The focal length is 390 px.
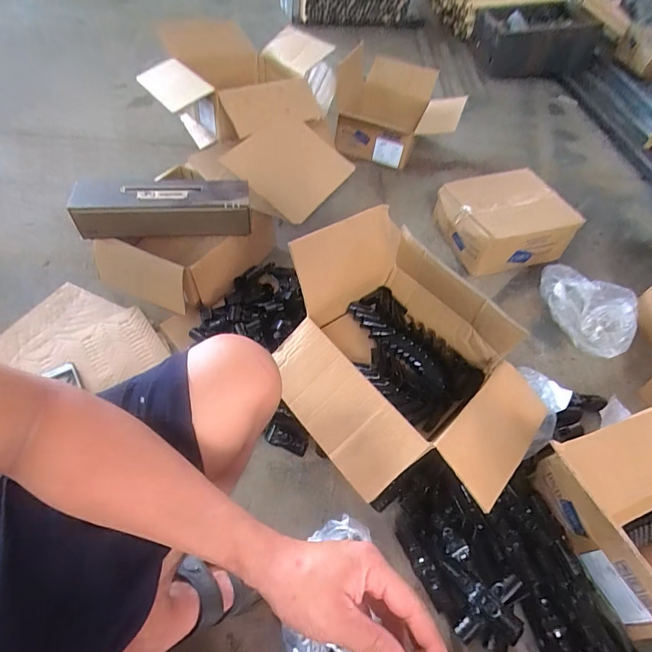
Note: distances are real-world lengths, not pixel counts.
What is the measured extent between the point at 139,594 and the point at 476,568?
0.53 meters

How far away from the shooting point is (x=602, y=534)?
61.3 centimetres

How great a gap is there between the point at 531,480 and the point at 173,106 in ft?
4.71

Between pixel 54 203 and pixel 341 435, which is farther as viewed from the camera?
pixel 54 203

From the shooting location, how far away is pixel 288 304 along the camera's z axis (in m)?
0.90

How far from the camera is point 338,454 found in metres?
0.64

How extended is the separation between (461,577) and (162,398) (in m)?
0.57

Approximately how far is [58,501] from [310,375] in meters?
0.41

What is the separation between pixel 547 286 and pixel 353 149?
0.84 m

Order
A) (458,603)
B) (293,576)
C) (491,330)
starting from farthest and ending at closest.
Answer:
(491,330) → (458,603) → (293,576)

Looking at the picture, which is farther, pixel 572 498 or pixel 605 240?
pixel 605 240

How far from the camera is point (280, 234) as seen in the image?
110.5cm

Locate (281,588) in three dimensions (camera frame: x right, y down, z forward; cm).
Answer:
(-3.5, 20.5, 30.1)

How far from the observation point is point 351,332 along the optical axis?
2.741 ft

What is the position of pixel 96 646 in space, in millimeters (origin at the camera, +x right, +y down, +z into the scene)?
(-211, 294, 354)

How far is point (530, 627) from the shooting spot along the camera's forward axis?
62.0cm

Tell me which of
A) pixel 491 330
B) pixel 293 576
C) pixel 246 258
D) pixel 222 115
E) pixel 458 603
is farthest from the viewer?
pixel 222 115

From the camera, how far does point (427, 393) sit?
2.461 feet

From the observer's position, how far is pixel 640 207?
1.59 m

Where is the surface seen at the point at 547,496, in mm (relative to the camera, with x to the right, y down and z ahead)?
(416, 321, 725)

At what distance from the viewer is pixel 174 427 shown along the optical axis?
1.319 ft

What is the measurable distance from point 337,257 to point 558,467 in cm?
54.8
